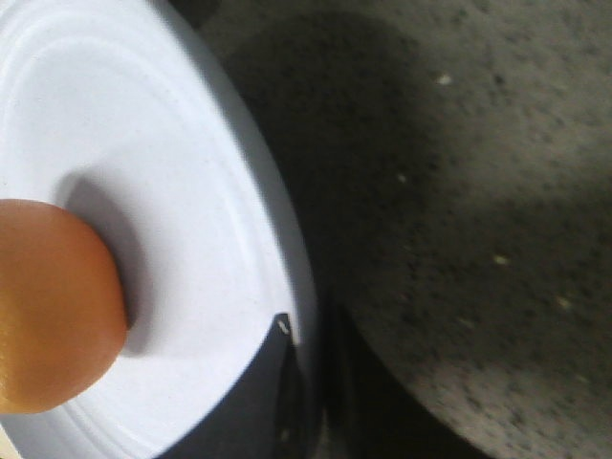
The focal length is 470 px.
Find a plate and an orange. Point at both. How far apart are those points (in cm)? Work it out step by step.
Plate: pixel (128, 131), depth ~ 15.8 cm
Orange: pixel (62, 313), depth ~ 15.3 cm
Gap across the image ~ 6.2 cm
Depth gap = 15.8 - 15.3 = 0.5 cm
Distance = sqrt(gap across the image**2 + depth gap**2) = sqrt(6.2**2 + 0.5**2) = 6.2 cm
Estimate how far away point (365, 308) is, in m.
0.153
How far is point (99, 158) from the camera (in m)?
0.171
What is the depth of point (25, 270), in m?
0.149
